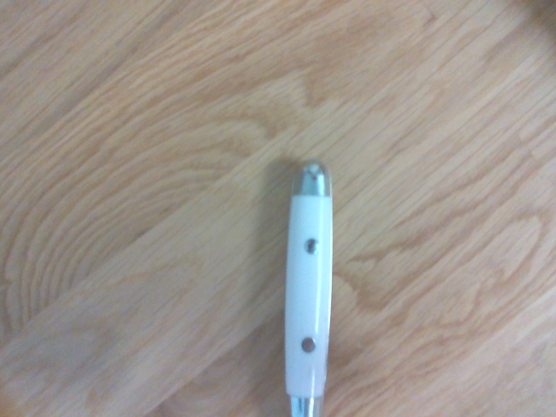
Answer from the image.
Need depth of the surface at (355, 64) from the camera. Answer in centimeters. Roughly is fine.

Roughly 19 cm

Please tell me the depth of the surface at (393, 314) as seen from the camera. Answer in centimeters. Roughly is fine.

Roughly 19 cm

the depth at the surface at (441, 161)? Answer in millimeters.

Roughly 189 mm

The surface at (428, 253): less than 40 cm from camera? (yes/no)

Yes

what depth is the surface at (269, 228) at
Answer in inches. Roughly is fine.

Roughly 7 in

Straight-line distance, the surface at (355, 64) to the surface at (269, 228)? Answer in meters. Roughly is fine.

Roughly 0.07 m

